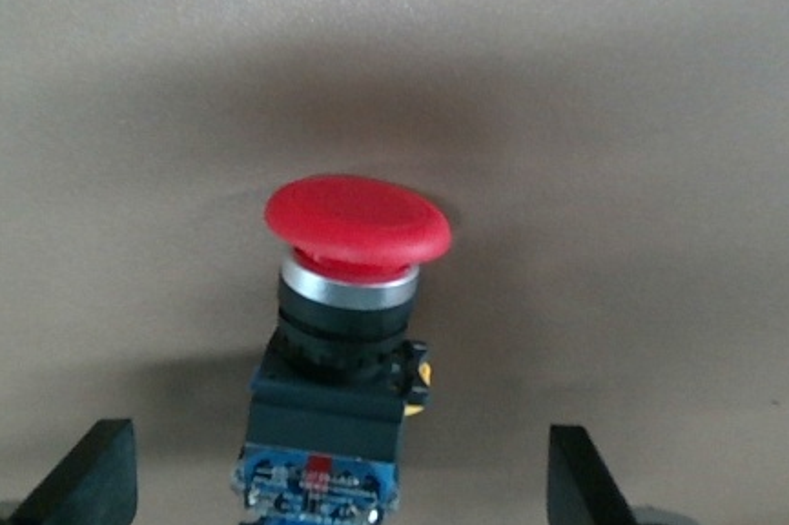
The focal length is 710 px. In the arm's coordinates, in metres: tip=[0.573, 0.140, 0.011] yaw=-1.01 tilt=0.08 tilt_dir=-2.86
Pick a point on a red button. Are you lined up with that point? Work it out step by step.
Red button: pixel (356, 228)
Where the gripper would land: (348, 441)
Offset right in the image: about 0.004 m
Offset up in the image: about 0.053 m
Image right, in the arm's axes = (cos(yaw), sin(yaw)) = (cos(-1.01), sin(-1.01)) = (0.532, -0.847)
Image up, in the arm's axes = (-sin(yaw), cos(yaw)) = (0.847, 0.532)
Move = offset right * image right + offset up * image up = 0.004 * (0.532, -0.847) + 0.053 * (0.847, 0.532) = (0.047, 0.025) m
Goal = tip + move = (0.573, 0.140) + (0.047, 0.025) = (0.620, 0.165) m
Distance to move = sqrt(0.047^2 + 0.025^2) = 0.053 m
Lined up (within 0.02 m)? 0.053 >= 0.02, so no
